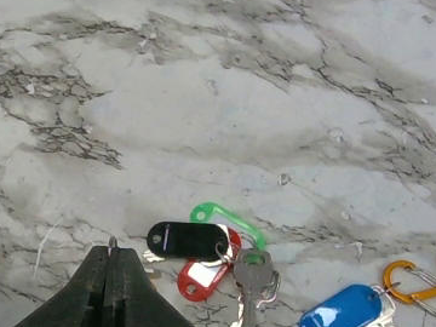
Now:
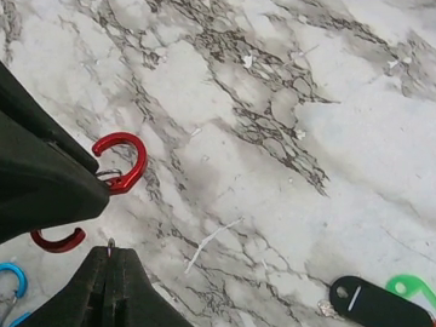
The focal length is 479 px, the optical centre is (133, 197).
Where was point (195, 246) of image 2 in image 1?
[35, 251]
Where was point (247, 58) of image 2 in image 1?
[29, 86]
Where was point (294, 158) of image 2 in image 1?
[90, 149]
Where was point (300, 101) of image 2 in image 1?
[81, 102]
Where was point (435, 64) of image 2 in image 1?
[175, 30]
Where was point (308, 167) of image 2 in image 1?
[102, 152]
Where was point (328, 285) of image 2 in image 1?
[145, 237]
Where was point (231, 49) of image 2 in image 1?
[15, 84]
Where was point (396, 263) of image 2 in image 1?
[192, 198]
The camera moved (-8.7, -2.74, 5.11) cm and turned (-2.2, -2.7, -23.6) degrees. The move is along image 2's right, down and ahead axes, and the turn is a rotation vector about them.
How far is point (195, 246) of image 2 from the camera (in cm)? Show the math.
Match in image 1: (35, 251)
Lens distortion: small
Corrected for the turn = (35, 251) rotated by (2.2, 2.7, 23.6) degrees = (48, 194)
Disparity in x = 48 - 195 = -147 px
Pixels from centre = 48 - 133 = -85 px
Depth = (focal length * move right - pixels from centre * move ahead) / disparity = (479 * (-8.7) - (-85) * 5.11) / (-147) = (-4167.3 - (-434.35)) / (-147) = -3732.95 / (-147) = 25.4 cm
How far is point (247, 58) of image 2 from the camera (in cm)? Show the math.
Match in image 1: (29, 86)
Lens distortion: small
Corrected for the turn = (29, 86) rotated by (2.2, 2.7, 23.6) degrees = (108, 40)
Disparity in x = 108 - 247 = -139 px
Pixels from centre = 108 - 133 = -25 px
Depth = (focal length * move right - pixels from centre * move ahead) / disparity = (479 * (-8.7) - (-25) * 5.11) / (-139) = (-4167.3 - (-127.75)) / (-139) = -4039.55 / (-139) = 29.1 cm
